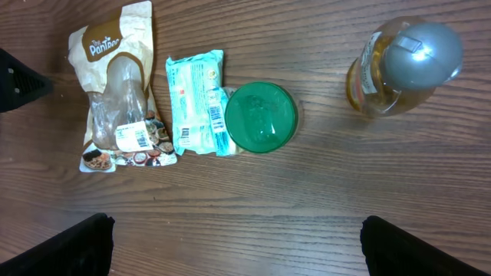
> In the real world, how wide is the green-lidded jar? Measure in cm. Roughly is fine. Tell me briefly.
Around 7 cm, I'd say.
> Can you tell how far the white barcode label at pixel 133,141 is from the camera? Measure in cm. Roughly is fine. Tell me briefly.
33 cm or so.
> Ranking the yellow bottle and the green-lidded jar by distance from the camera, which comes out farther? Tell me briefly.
The green-lidded jar is the farther one.
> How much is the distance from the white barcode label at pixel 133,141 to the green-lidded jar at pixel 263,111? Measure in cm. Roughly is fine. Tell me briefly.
Best guess: 20 cm.
